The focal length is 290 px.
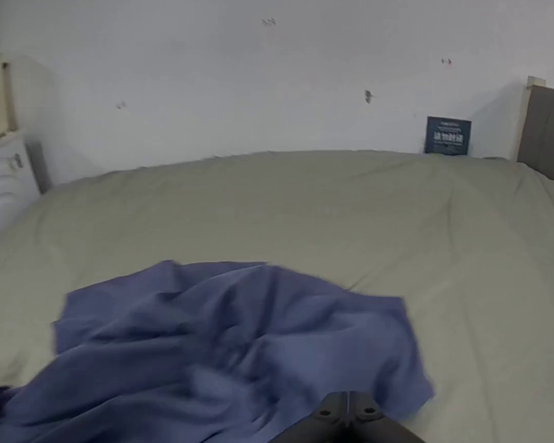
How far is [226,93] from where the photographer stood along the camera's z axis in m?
1.014

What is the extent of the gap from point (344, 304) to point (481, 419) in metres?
0.177

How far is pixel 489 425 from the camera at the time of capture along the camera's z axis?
0.161 meters

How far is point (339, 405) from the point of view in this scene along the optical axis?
0.086m

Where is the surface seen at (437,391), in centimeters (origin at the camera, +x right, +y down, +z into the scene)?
(14.3, 15.6, 20.7)

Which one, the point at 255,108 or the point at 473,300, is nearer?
the point at 473,300

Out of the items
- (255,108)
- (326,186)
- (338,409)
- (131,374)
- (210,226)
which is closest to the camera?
(338,409)

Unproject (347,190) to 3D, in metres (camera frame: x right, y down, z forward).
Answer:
(0.148, -0.069, 0.612)

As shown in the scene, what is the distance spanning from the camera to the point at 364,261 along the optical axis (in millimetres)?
391

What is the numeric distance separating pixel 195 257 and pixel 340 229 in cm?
23.9

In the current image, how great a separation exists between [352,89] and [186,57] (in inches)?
24.17

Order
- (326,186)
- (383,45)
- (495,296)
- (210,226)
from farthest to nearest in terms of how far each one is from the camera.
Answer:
(383,45) → (326,186) → (210,226) → (495,296)

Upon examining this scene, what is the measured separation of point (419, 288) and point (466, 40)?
3.132ft

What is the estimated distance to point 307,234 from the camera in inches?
18.61

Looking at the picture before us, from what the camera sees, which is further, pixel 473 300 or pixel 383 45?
pixel 383 45

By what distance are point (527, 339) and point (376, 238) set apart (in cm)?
26.6

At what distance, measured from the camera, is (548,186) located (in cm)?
52.8

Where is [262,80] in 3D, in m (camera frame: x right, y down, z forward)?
(-0.072, -0.494, 0.974)

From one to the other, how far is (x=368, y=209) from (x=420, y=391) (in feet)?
1.213

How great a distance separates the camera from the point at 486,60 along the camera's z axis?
0.762 metres

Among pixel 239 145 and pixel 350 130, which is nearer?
pixel 350 130

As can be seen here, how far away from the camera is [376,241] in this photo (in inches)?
16.86

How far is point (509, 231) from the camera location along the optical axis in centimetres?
40.0
